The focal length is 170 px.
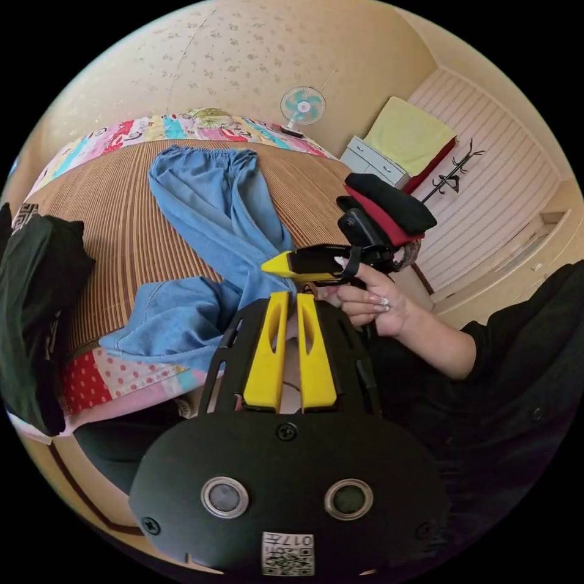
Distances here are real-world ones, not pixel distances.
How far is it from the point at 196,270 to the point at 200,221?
0.334ft

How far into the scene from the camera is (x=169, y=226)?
1.022 ft

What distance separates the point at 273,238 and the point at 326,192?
0.50 meters

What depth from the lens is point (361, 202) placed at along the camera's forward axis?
2.174 ft

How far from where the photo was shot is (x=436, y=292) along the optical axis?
7.118 ft

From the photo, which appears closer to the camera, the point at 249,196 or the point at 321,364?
the point at 321,364

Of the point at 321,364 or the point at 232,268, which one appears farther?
the point at 232,268

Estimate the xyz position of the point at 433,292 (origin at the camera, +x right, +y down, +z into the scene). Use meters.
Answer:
(2.272, -0.012, 2.224)

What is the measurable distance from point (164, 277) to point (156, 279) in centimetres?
1.4

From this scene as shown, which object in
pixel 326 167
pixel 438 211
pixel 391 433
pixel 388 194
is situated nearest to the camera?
pixel 391 433

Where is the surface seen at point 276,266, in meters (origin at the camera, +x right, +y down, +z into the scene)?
(-0.017, -0.029, 0.196)

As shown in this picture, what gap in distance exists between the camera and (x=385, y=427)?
4.3 cm

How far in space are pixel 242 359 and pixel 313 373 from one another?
3.3cm

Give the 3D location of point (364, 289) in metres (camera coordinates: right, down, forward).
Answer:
(0.103, -0.004, 0.231)

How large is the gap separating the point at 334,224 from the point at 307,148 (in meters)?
1.02

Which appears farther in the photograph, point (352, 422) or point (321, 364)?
point (321, 364)

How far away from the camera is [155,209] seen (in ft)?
1.04

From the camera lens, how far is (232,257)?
0.974ft

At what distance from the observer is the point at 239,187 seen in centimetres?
43.9

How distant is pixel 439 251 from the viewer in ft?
6.41

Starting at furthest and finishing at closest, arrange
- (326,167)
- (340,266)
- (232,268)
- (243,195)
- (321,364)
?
1. (326,167)
2. (243,195)
3. (232,268)
4. (340,266)
5. (321,364)

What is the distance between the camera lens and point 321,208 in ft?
1.97

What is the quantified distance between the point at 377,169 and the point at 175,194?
94.27 inches
